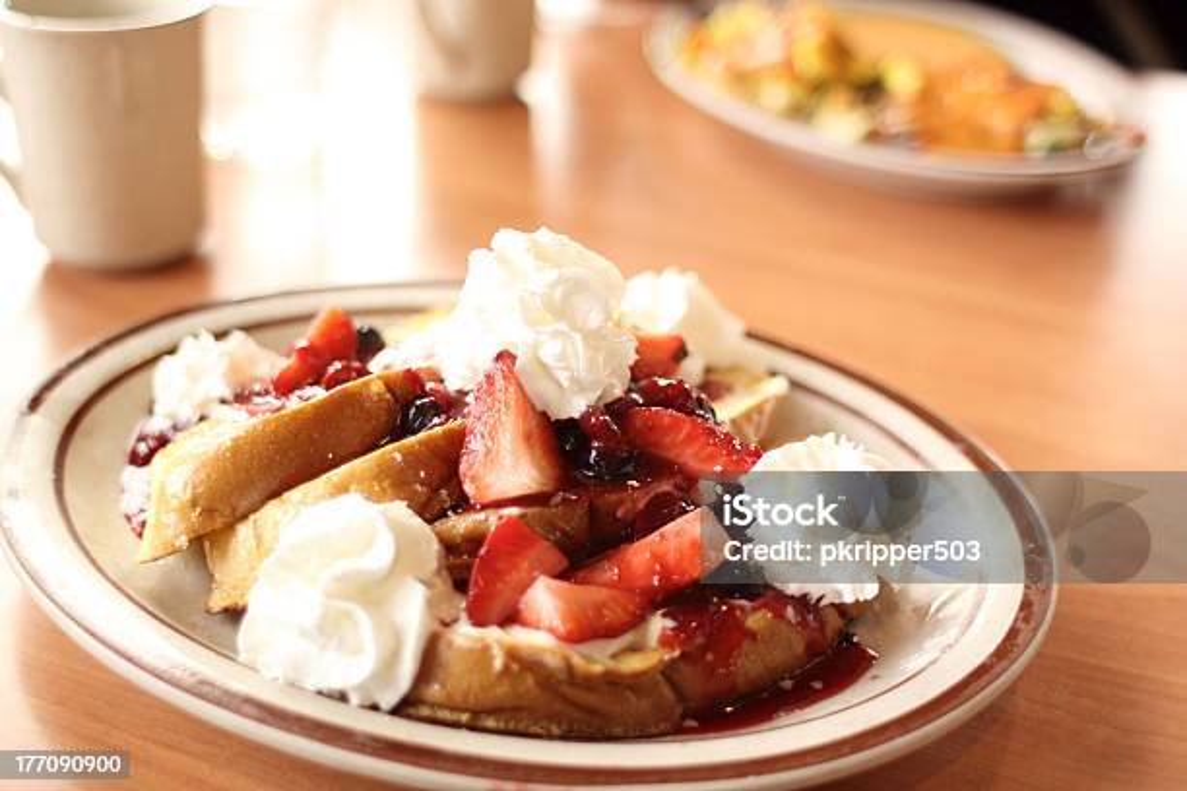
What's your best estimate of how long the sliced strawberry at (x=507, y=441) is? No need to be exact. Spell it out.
Four centimetres.

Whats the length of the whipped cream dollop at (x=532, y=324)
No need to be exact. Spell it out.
Seven centimetres.

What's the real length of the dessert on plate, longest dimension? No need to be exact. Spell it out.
Nineteen centimetres.

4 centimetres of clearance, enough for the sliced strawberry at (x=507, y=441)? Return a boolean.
True

